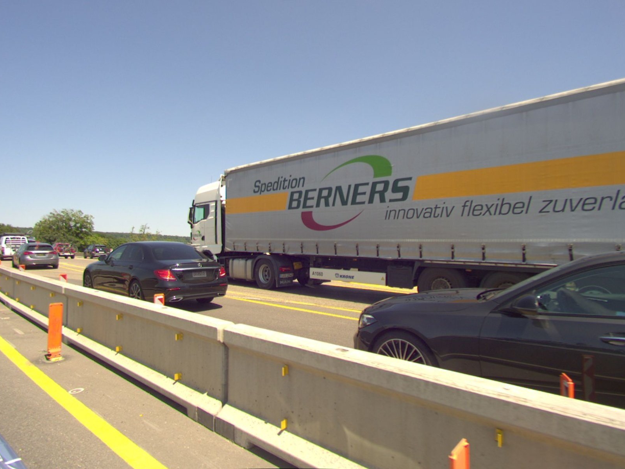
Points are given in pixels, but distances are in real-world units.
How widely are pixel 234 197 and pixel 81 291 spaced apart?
5.58m

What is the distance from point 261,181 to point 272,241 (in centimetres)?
192

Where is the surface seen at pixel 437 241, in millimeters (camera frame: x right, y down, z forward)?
(2619, 150, 8364)

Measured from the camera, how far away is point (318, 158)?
10.7 metres

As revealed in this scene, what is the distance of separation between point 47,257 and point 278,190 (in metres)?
15.6

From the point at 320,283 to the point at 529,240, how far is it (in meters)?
7.03

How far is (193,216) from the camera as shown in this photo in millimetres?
14871

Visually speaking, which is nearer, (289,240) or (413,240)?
(413,240)

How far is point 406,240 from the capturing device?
884cm

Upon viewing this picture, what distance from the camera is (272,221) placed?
38.8 feet

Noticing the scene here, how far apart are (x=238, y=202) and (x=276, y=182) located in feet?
6.58

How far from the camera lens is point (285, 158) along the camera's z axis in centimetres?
1157

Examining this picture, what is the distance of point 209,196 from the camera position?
14784 mm

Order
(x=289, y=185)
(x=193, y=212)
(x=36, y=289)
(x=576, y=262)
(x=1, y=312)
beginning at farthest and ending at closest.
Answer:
(x=193, y=212)
(x=289, y=185)
(x=1, y=312)
(x=36, y=289)
(x=576, y=262)

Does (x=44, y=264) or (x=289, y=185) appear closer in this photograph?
(x=289, y=185)

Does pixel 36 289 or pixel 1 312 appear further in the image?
pixel 1 312

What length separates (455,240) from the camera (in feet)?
26.6

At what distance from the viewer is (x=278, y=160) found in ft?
38.7

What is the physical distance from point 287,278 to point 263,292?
119cm

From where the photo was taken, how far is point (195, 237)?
15.2 m

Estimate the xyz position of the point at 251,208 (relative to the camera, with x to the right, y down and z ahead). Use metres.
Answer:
(-1.99, -0.84, 12.61)

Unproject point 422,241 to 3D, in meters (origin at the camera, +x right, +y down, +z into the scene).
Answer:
(2.37, 0.15, 8.57)

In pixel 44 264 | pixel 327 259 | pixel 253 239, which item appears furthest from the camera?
pixel 44 264
